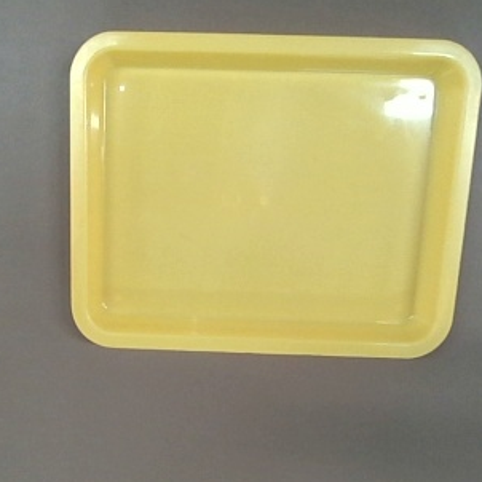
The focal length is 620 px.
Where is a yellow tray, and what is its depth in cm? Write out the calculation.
Pixel: (272, 184)
Opposite edges: (72, 187), (466, 200)
Apparent size = √((466 − 72)² + (200 − 187)²) = 394 px
Physical size ≈ 33.1 cm
Distance = focal length × physical size ÷ apparent size = 620 × 33.1 ÷ 394 = 52.1 cm
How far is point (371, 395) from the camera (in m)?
0.578
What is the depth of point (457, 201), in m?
0.514
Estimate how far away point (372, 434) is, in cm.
58.7
